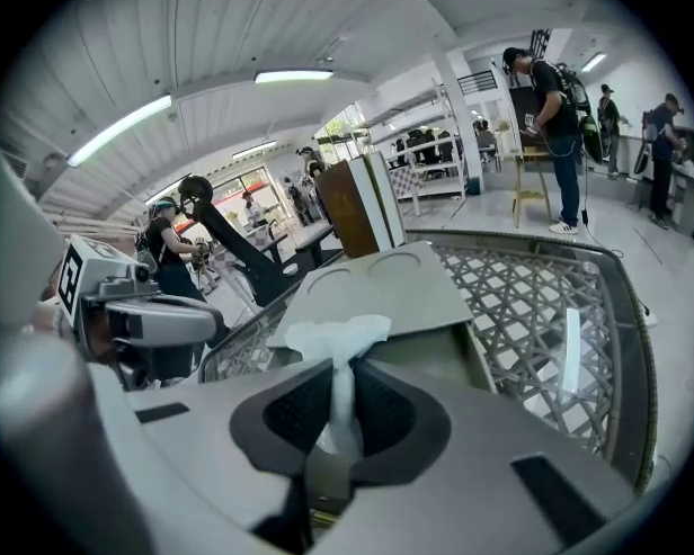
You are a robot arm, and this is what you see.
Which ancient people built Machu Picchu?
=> The Inca
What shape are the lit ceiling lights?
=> Long, thin rectangles
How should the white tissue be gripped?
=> Grip it gently and pull slowly so that it doesn't tear.
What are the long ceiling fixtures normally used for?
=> They are used to light up the room.
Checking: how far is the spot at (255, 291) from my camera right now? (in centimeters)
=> 89.8 centimeters
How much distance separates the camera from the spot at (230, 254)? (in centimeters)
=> 130.5 centimeters
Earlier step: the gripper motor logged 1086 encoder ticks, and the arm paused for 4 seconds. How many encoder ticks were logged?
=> 1086 ticks
